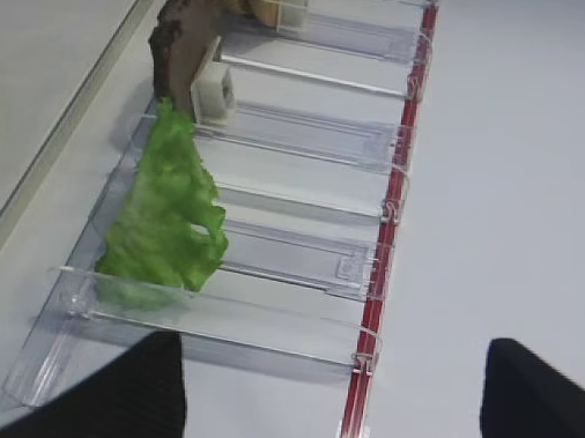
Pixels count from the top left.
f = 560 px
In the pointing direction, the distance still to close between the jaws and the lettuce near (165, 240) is 17.6 cm.
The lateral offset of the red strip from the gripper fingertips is 0.7 cm to the right.
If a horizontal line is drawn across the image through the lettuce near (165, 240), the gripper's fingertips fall below it.
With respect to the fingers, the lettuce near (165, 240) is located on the left.
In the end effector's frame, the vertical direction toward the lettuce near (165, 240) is down.
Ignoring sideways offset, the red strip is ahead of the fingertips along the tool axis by 14.2 cm.
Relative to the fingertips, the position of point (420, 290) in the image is higher.
